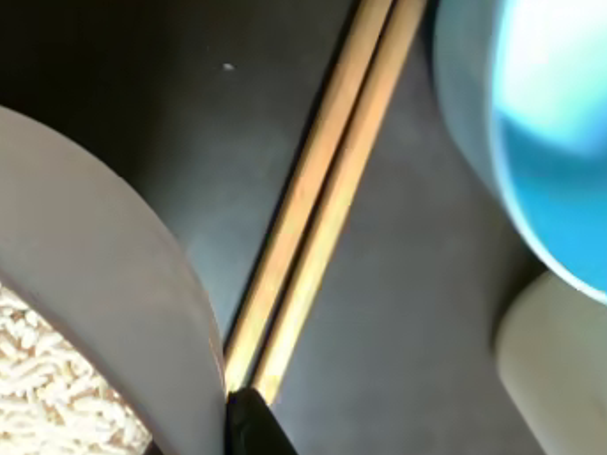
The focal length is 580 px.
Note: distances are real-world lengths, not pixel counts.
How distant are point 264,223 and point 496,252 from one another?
7.1cm

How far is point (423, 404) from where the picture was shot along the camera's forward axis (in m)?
0.197

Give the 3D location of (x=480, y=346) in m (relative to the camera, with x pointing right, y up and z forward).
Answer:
(0.054, -0.037, 0.192)

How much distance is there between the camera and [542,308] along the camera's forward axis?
0.179 m

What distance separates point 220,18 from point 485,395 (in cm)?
14.8

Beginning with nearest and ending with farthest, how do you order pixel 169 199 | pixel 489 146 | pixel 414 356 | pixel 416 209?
1. pixel 489 146
2. pixel 169 199
3. pixel 416 209
4. pixel 414 356

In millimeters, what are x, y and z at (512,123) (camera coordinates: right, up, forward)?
(54, 28, 161)

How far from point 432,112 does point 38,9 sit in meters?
0.101

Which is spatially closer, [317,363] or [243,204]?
[243,204]

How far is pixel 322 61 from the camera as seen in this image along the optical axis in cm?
14.3

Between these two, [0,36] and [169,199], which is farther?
[169,199]

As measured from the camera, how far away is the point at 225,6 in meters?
0.131

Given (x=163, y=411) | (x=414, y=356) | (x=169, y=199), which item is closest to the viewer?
(x=163, y=411)

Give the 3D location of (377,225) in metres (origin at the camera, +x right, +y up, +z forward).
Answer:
(0.020, 0.001, 0.166)

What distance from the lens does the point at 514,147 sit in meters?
0.162

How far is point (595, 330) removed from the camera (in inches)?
6.26

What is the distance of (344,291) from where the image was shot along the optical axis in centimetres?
17.1

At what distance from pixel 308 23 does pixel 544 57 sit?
0.063 m

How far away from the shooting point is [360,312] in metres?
0.176

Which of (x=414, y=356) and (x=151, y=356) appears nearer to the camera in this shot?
(x=151, y=356)

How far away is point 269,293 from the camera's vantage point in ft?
0.541

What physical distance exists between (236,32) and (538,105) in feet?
0.274

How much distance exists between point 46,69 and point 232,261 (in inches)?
2.71
